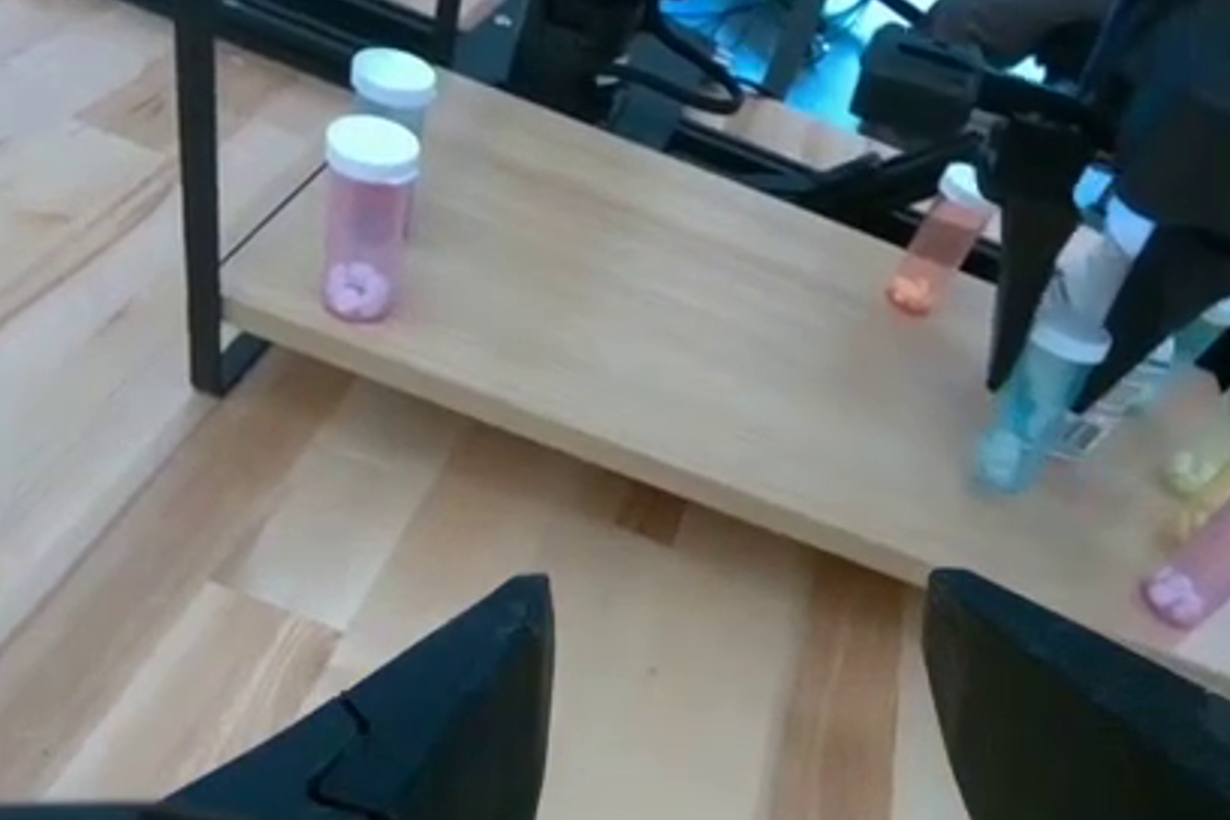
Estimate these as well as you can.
<question>If a flashlight at the blue vial seen at column 1065, row 351 were aimed straight at the white cap seen at column 369, row 140, which way across the photo would its beam point, right or left?</question>
<answer>left</answer>
<question>If the arm picks up objects in order from the left of the image to the right, which does it grab first, the white cap seen at column 369, row 140 or the blue vial seen at column 1065, row 351?</question>
<answer>the white cap</answer>
<question>In OpenGL-style texture coordinates with v = 0 at the bottom of the image, which has the greater v, the white cap seen at column 369, row 140 or the blue vial seen at column 1065, row 351?</question>
<answer>the white cap</answer>
